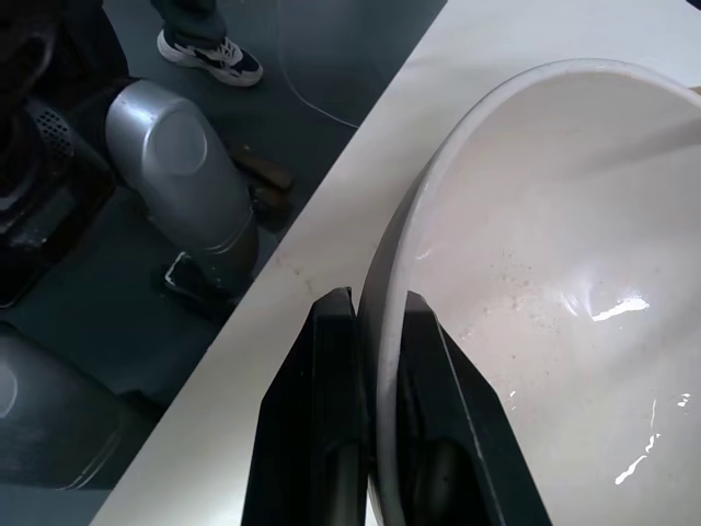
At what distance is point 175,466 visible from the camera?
0.217m

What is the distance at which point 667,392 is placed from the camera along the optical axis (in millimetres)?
140

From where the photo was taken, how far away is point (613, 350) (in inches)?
5.62

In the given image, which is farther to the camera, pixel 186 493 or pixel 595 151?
pixel 186 493

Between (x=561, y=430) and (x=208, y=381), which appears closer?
(x=561, y=430)

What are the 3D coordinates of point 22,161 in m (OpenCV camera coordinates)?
(-0.200, -0.063, 0.264)

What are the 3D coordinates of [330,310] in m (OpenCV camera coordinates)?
(-0.003, 0.008, 0.075)

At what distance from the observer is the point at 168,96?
0.346 meters

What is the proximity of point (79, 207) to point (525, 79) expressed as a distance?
1.058 feet

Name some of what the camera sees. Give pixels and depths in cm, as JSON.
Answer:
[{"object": "bowl", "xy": [515, 329], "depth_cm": 13.8}]

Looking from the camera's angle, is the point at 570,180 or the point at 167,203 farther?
the point at 167,203

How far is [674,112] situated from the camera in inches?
3.96

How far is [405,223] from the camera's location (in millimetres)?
70

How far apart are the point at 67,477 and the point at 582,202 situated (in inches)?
15.95

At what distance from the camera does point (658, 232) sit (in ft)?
0.442

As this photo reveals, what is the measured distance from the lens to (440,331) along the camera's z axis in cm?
7.1

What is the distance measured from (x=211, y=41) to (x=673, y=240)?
3.284 ft

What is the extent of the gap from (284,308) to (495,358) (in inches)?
6.09
